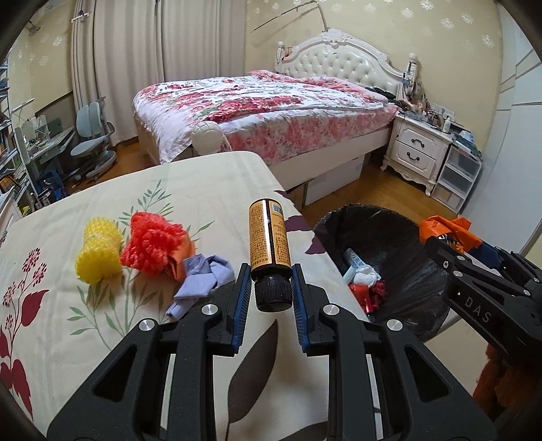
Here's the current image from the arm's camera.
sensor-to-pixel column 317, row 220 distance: 119.5 cm
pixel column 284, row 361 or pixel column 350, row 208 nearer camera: pixel column 284, row 361
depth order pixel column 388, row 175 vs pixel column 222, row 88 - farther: pixel column 388, row 175
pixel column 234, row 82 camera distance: 180.1 cm
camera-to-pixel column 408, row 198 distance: 141.7 cm
